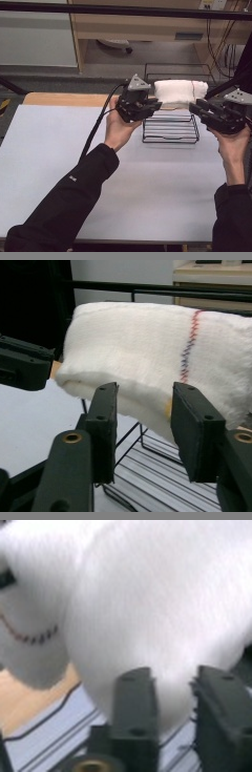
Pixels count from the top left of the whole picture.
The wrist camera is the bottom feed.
**Question:** Could you estimate how far the towel @ [165, 582] is from the camera? Roughly is fine. Use a full sentence.
**Answer:** The camera depth at the towel @ [165, 582] is 11 centimetres.

**Question:** Is the camera more than 20 centimetres away from the surface at [247, 547]? Write 1 for yes and 0 for no.
**Answer:** 0

**Question:** how far apart the towel @ [165, 582] and the surface at [196, 524]
Roughly is fine. Use a full sentence.
**Answer:** Taking depth into account, the towel @ [165, 582] and the surface at [196, 524] are 3 centimetres apart.

**Question:** In three-dimensional space, how far apart are the surface at [107, 573] and the surface at [247, 547]? Roughly is fine. Use a full sentence.
**Answer:** As the crow flies, the surface at [107, 573] to the surface at [247, 547] is 7 centimetres.

**Question:** From this vantage point, how far off is the surface at [224, 613]? Roughly is fine. Use a full sentence.
**Answer:** The distance from the camera to the surface at [224, 613] is 12 centimetres.

**Question:** Figure out the depth difference between the surface at [196, 524] and the closer surface at [226, 705]
Roughly is fine. Use a full sentence.
**Answer:** Depth-wise, the surface at [196, 524] exceeds the surface at [226, 705] by 4 centimetres.

